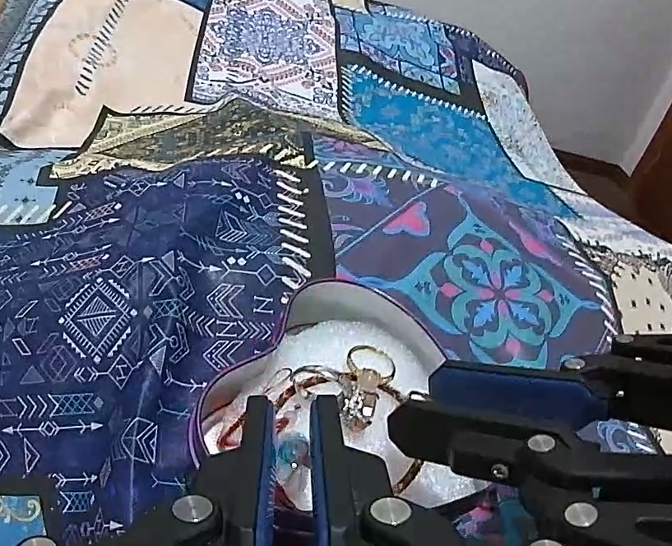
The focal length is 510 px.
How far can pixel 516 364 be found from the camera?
236 mm

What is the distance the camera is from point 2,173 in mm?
247

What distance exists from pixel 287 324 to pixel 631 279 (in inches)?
10.64

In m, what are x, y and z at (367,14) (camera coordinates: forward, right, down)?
(0.672, 0.051, -0.378)

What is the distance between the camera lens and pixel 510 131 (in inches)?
25.84

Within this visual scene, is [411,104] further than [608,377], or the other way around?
[411,104]

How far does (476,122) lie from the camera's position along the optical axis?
2.088 ft

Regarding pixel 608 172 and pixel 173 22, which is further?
pixel 608 172

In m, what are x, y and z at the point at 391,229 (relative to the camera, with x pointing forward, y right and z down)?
(0.264, 0.029, -0.023)

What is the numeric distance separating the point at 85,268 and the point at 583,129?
6.967 ft

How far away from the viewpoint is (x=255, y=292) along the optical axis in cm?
21.2

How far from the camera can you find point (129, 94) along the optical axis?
42.1 cm

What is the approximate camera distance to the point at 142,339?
0.583 feet

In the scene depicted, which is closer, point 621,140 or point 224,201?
point 224,201

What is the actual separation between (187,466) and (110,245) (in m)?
0.11

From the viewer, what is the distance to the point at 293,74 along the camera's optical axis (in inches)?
20.94

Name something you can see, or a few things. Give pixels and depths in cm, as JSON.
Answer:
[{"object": "heart-shaped tin", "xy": [337, 301], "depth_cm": 19.1}]

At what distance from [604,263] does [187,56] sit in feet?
1.47
